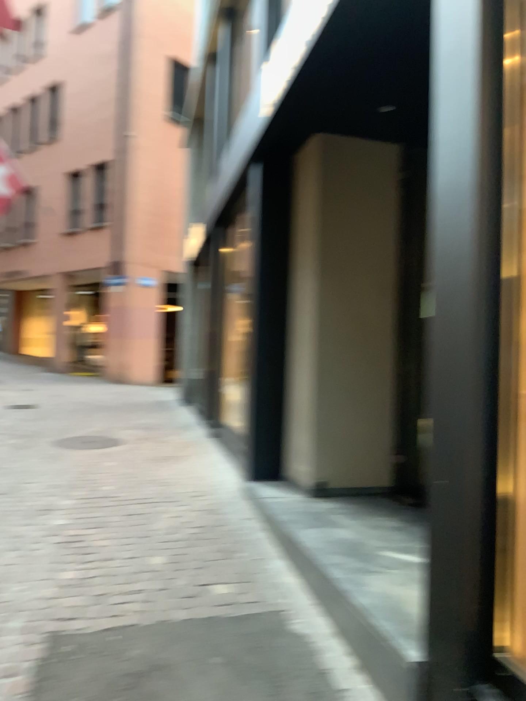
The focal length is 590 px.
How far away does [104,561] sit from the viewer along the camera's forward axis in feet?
10.4

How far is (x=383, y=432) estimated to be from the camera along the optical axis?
4297 millimetres

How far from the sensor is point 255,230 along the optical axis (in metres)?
4.72

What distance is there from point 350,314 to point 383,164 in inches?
46.0

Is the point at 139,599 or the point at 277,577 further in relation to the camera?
the point at 277,577

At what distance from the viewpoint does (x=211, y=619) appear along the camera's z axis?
2586 mm

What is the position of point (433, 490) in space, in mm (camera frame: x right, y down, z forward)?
(502, 433, 1729)

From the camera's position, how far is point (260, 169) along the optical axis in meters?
4.63

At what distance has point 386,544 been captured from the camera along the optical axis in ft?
9.69

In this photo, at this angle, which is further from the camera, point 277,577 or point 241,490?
point 241,490

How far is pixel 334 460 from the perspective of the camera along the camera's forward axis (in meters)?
4.21

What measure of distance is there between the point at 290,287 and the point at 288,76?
1.65 meters

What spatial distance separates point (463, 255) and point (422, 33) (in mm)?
1777

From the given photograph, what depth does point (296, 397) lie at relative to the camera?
423cm

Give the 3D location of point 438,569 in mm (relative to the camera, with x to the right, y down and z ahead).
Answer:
(516, 663, 1721)

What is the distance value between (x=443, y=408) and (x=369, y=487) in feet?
8.92

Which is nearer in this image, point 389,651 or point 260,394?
point 389,651

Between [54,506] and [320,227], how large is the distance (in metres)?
2.70

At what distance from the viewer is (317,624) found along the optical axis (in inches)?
99.2

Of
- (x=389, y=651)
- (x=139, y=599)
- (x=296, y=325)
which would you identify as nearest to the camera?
(x=389, y=651)

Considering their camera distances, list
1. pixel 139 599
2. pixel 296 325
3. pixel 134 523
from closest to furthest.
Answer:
pixel 139 599
pixel 134 523
pixel 296 325

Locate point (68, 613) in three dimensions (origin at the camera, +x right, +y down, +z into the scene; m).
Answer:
(-0.85, 1.19, 2.59)

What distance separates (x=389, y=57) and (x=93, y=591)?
122 inches
